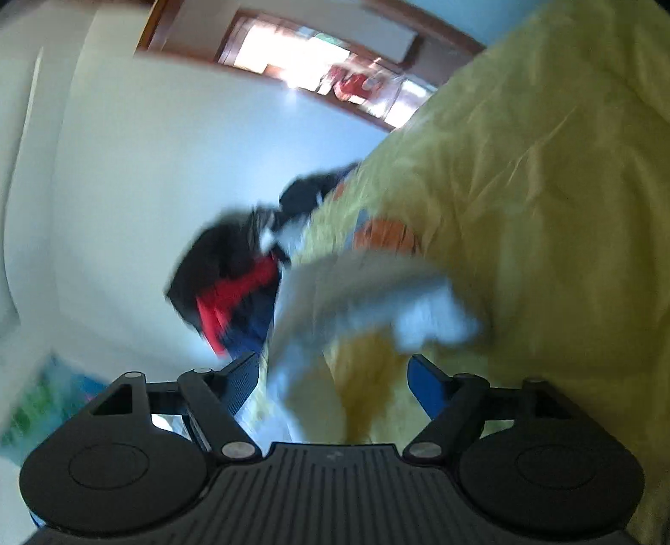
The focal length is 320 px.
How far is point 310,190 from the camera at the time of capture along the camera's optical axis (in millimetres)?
1830

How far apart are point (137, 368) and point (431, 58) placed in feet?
13.082

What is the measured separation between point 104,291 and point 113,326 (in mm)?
399

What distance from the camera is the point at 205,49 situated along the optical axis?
1.795 meters

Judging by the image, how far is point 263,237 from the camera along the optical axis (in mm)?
1765

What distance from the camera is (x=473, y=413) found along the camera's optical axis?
0.070m

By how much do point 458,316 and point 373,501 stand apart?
0.092 m

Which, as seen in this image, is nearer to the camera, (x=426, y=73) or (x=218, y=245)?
(x=218, y=245)

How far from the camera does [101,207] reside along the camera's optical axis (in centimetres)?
194.8

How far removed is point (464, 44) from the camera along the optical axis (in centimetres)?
162.3

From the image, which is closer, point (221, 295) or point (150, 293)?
point (221, 295)

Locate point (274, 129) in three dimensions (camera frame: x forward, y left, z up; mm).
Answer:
(1818, 376, 894)

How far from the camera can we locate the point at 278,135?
6.027 feet

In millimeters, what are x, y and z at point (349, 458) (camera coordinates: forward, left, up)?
(54, -3, -36)

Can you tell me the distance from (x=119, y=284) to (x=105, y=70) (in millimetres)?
1761

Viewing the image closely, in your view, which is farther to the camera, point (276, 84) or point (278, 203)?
point (278, 203)

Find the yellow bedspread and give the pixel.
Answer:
(551, 210)

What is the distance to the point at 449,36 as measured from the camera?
161.7cm
